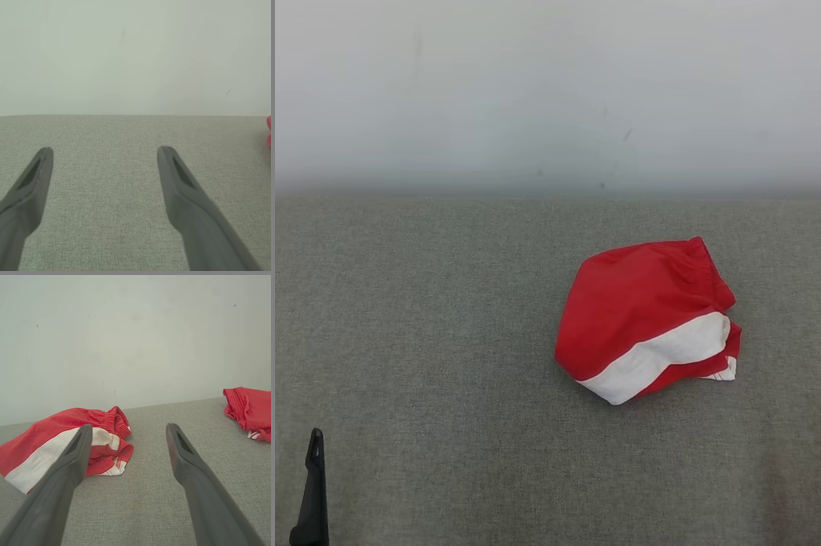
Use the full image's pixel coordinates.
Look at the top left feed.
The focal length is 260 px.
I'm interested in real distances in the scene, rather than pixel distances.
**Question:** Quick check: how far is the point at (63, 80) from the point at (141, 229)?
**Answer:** 0.469 m

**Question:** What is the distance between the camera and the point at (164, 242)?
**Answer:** 0.232 m

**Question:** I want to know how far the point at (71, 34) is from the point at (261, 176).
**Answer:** 0.475 m

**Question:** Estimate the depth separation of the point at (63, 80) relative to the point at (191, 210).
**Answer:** 0.530 m

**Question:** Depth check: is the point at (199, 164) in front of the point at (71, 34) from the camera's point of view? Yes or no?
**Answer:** yes

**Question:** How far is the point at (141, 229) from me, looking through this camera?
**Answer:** 0.243 m

